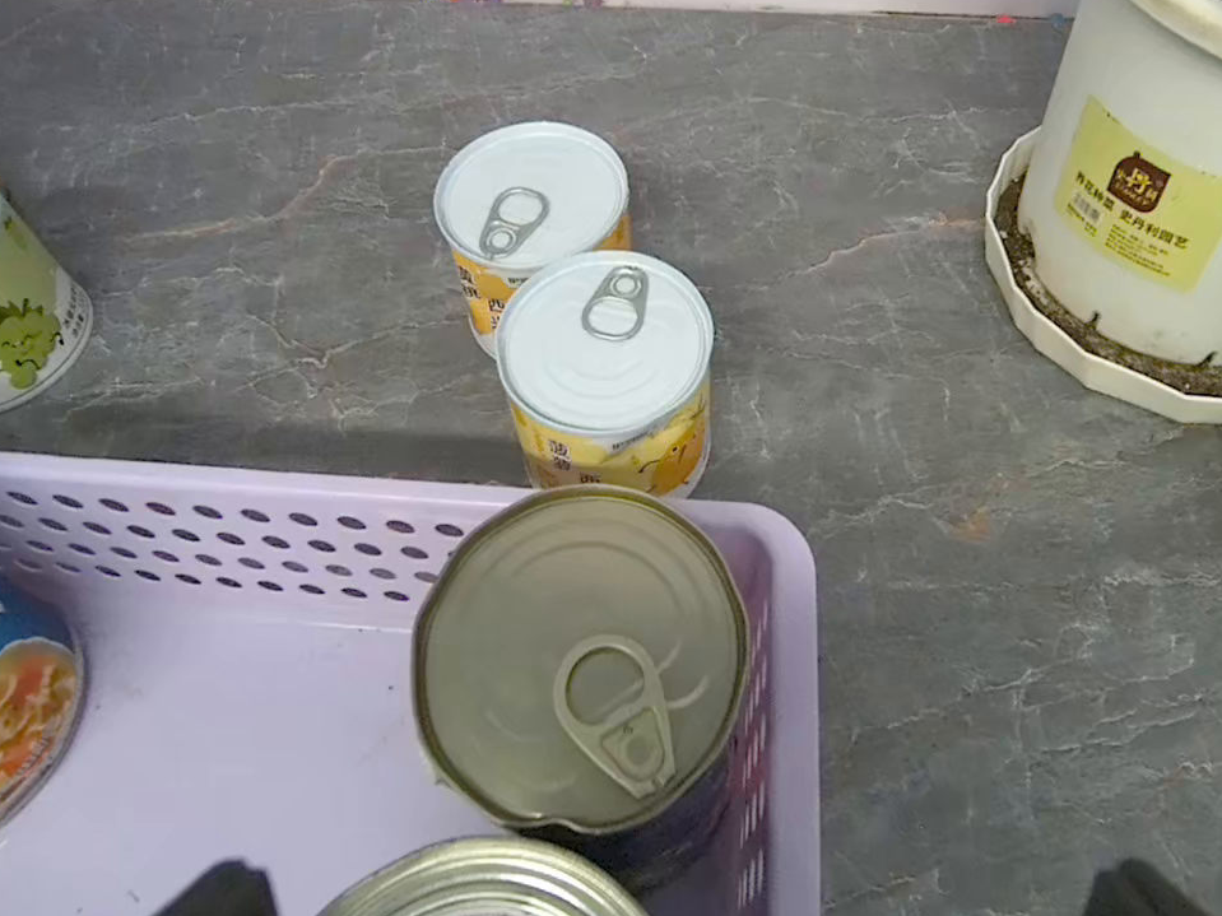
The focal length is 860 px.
object width the blue-labelled silver-topped can at (582,628): 2.9 in.
